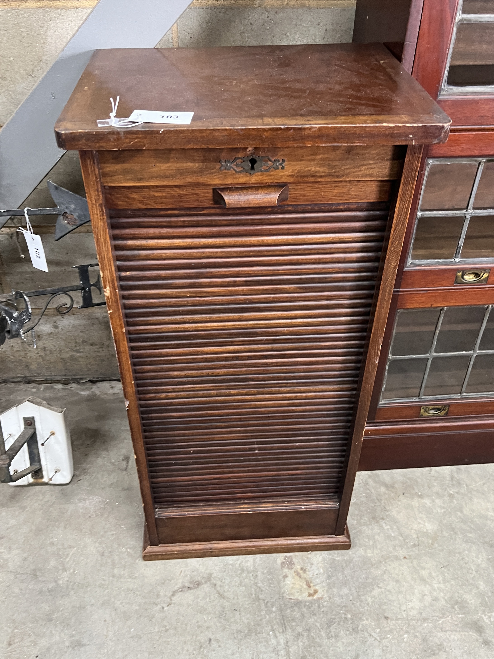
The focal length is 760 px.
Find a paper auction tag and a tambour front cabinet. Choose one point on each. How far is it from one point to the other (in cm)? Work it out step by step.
Paper auction tag: at (161, 116), depth: about 104.8 cm
Tambour front cabinet: at (249, 277), depth: about 123.0 cm
Offset across the image: about 24.2 cm
Depth offset = 123.0 - 104.8 = 18.2 cm
Total distance = sqrt(offset across the image^2 + depth offset^2) = sqrt(24.2^2 + 18.2^2) = 30.3 cm
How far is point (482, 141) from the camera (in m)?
1.350
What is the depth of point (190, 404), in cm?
137.2
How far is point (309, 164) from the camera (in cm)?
111.0
